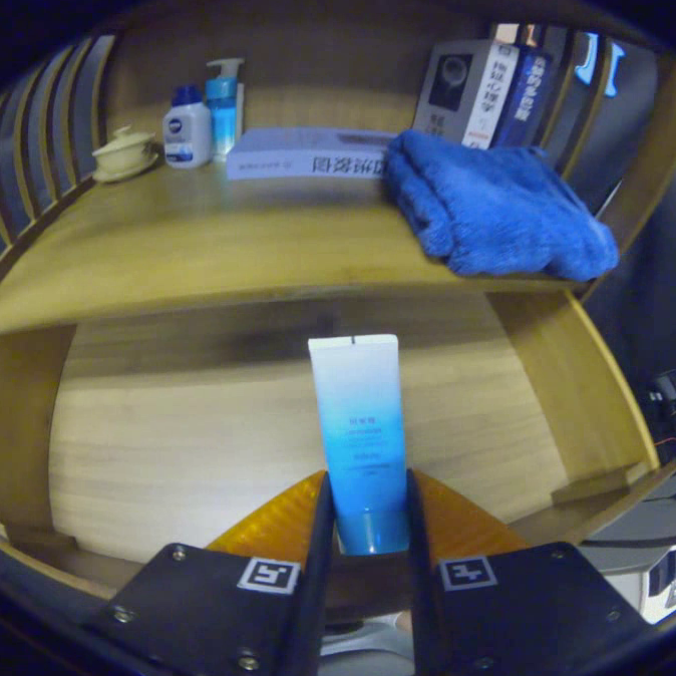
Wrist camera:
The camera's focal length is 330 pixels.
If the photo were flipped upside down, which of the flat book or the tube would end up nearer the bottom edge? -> the flat book
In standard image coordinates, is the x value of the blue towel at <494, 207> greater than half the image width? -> yes
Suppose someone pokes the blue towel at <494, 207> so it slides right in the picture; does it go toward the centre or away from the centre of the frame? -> away from the centre
